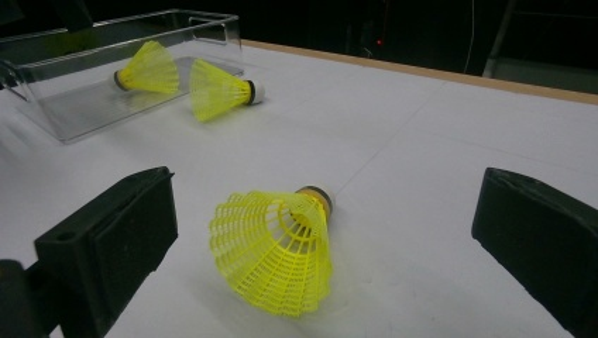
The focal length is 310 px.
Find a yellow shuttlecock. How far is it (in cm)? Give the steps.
Location: (220, 92)
Edges: (213, 117), (230, 75)
Size in pixels = √((230 − 213)² + (117 − 75)²) = 45 px
Actual size ≈ 4.8 cm
Distance = focal length × actual size ÷ size in pixels = 310 × 4.8 ÷ 45 = 33.1 cm
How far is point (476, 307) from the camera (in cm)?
15.2
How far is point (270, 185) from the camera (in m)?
0.23
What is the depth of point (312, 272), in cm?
16.0
